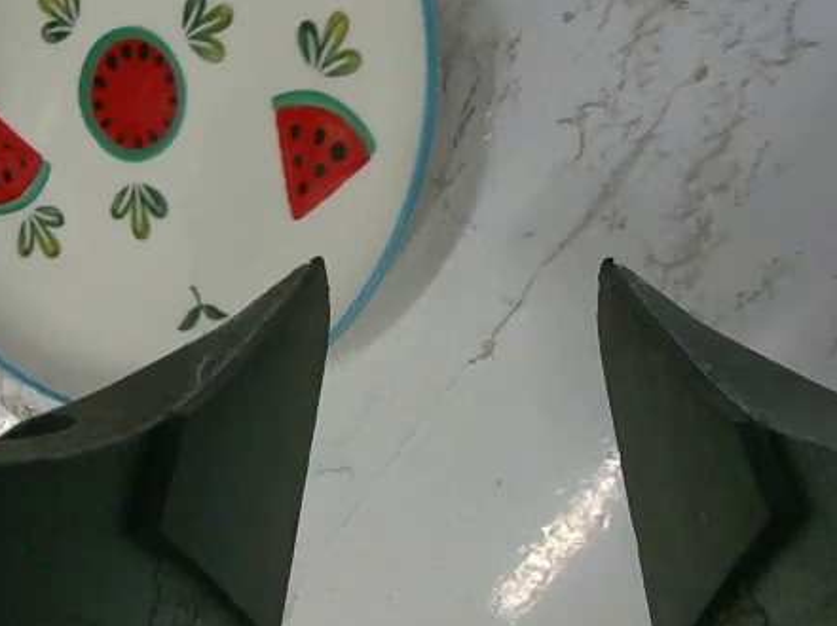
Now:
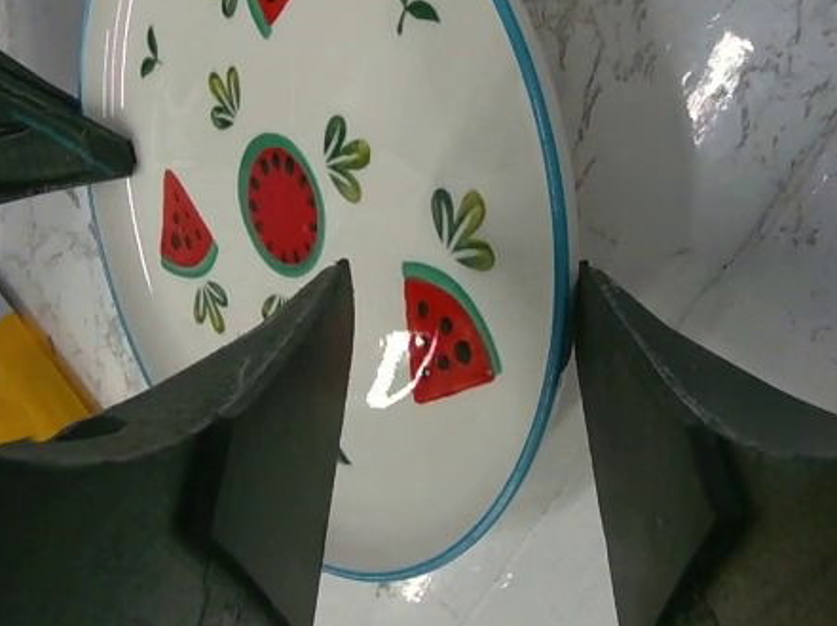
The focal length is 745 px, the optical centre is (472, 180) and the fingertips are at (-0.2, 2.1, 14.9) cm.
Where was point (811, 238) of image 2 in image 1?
[622, 224]
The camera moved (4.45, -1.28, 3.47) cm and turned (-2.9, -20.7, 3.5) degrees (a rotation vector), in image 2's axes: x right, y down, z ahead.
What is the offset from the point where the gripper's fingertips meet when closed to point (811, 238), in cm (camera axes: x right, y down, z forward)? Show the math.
Same point in image 1: (622, 224)
Lens distortion: small
Corrected for the turn = (622, 224) rotated by (2.9, 20.7, -3.5) degrees = (940, 170)
Parallax in x = 940 − 811 = 129 px
Pixels from centre = 940 − 472 = 468 px
Depth = (focal length × move right − pixels from centre × move ahead) / parallax = (745 × 4.45 − 468 × 3.47) / 129 = (3315.25 − 1623.96) / 129 = 1691.29 / 129 = 13.1 cm
Right of the camera = (x − centre x) × depth / focal length = (811 − 472) × 13.1 / 745 = 6.0 cm
Down from the camera = (y − centre y) × depth / focal length = (238 − 180) × 13.1 / 745 = 1.0 cm
Offset = (right, down, depth) − fingertips = (6.0, 1.0, 13.1) − (-0.2, 2.1, 14.9) = (6.2, -1.1, -1.8) cm
Between the fingers? no
